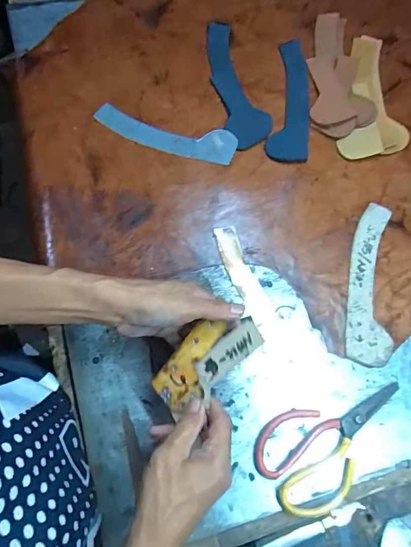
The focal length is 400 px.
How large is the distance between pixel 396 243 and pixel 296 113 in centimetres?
22.8

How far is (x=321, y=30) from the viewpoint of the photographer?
1.978 feet

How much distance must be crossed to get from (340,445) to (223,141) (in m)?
0.405

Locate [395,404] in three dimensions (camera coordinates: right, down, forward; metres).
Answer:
(0.219, 0.151, 0.464)

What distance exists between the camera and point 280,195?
533mm

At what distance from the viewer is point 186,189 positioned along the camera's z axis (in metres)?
0.531

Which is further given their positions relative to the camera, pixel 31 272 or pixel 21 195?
pixel 21 195

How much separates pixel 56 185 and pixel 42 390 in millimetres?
264

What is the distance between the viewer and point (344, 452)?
1.443ft

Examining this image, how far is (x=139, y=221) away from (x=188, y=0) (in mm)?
379

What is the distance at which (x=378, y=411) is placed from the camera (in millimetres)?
460

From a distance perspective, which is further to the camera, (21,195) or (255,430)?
(21,195)

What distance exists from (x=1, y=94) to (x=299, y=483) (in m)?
1.568

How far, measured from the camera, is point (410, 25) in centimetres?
61.6

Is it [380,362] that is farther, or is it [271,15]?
[271,15]

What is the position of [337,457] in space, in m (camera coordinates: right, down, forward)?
(0.144, 0.202, 0.439)

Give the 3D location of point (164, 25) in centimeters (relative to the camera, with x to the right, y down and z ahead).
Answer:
(-6.3, -38.4, 60.9)

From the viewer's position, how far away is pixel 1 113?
144.8 cm

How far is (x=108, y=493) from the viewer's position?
0.413 meters

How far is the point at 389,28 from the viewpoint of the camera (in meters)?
0.616

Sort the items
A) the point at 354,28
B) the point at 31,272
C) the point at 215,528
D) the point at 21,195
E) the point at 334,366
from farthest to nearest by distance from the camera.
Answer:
the point at 21,195 → the point at 354,28 → the point at 334,366 → the point at 215,528 → the point at 31,272

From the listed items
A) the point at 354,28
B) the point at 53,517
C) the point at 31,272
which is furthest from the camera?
the point at 354,28

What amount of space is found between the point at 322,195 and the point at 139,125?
27.1 centimetres
